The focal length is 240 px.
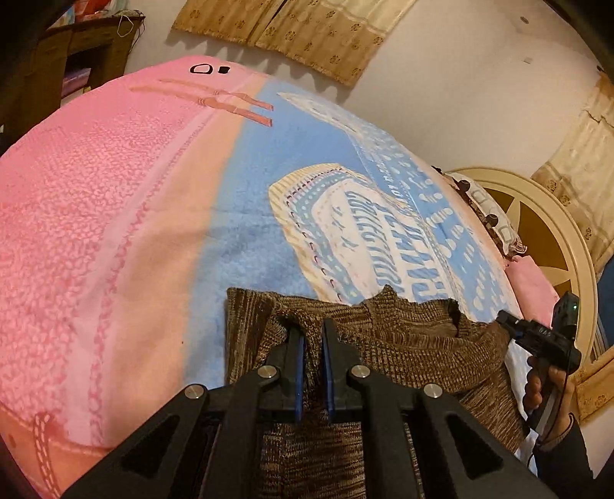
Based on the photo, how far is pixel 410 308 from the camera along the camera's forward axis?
0.22 metres

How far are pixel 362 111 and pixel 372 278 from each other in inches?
78.73

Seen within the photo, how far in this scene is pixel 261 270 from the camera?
0.17m

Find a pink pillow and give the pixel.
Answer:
(533, 284)

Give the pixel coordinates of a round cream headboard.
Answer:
[537,230]

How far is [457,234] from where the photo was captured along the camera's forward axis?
21.09 inches

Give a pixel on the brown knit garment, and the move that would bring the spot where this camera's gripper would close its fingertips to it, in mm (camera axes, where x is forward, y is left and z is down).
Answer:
[403, 338], offset (46, -77, 26)

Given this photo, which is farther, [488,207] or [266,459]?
[488,207]

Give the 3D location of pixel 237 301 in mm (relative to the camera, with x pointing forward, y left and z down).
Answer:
(127, 40, 21)

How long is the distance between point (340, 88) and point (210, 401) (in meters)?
2.07

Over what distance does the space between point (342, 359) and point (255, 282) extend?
0.292 ft

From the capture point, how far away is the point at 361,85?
4.863 ft

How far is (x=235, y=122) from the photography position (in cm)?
29.2

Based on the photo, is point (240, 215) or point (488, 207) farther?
point (488, 207)

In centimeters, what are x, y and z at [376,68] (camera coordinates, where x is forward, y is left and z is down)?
(135.2, -53.7, -156.6)

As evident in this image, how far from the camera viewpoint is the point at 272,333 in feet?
0.40

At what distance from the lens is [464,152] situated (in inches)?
60.14

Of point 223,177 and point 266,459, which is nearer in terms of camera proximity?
point 266,459

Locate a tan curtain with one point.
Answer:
[307, 30]

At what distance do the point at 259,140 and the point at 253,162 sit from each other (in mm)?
73

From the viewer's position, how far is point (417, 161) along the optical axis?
976 mm
